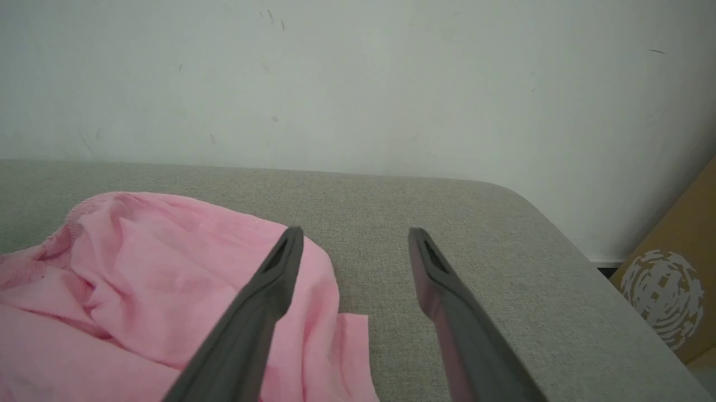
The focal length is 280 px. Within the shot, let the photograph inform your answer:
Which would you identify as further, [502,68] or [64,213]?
[502,68]

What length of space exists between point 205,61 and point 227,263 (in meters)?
0.380

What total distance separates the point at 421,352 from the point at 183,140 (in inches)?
21.47

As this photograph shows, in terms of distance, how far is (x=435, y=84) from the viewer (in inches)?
18.38

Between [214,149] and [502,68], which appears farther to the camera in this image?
[214,149]

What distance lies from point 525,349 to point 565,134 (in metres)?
0.483

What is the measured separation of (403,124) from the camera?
50.9 centimetres

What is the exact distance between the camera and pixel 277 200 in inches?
13.50

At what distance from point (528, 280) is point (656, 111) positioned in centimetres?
52.5

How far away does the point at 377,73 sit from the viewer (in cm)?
45.8

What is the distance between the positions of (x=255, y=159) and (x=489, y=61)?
0.455m

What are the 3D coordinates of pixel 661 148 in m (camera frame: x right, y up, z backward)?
(0.637, 0.108, -0.540)

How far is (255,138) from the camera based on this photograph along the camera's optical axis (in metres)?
0.523

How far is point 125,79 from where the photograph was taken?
0.455m

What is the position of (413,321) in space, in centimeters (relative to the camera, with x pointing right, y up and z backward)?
(4.6, -9.7, -21.9)

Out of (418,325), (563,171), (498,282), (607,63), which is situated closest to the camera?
(418,325)

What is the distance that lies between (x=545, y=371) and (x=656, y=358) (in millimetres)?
105

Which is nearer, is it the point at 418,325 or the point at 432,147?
the point at 418,325

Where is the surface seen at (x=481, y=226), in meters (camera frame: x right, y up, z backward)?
(0.156, -0.032, -0.339)

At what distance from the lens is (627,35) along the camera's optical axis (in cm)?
42.1

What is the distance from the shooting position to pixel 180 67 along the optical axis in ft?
1.464

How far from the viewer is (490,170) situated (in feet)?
1.868

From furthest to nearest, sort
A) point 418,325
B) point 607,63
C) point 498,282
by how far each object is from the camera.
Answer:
point 607,63 → point 498,282 → point 418,325
